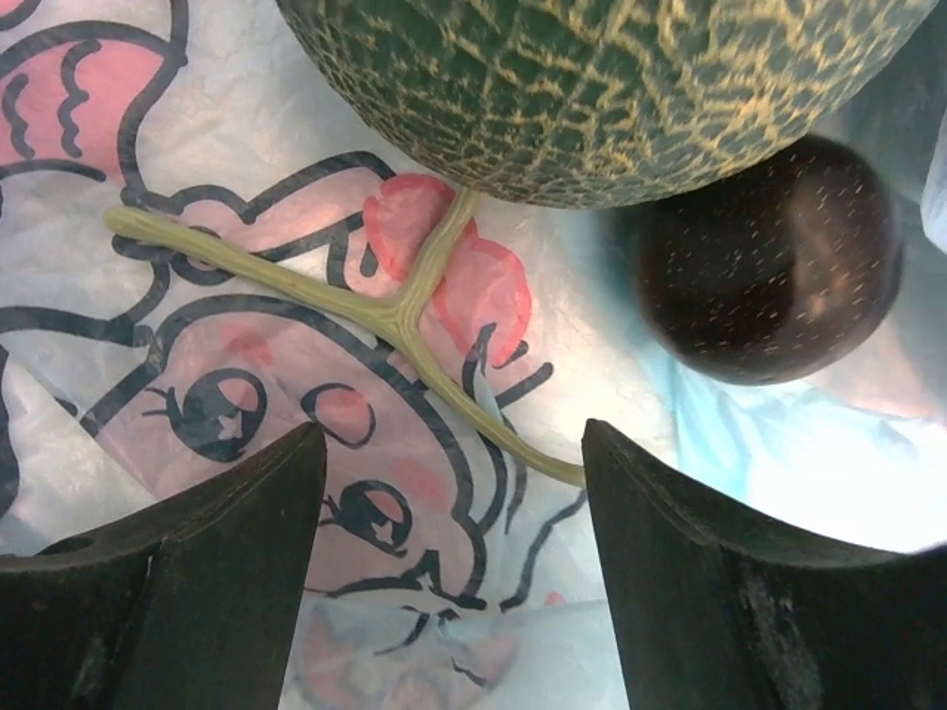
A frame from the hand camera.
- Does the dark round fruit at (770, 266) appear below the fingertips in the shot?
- No
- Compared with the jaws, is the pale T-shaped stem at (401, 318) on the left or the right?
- Left
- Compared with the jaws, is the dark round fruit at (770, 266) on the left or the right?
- Right
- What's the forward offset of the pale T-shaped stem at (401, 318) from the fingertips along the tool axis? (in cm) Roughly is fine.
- ~2 cm
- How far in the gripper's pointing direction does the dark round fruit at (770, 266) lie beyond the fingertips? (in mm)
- ~17 mm
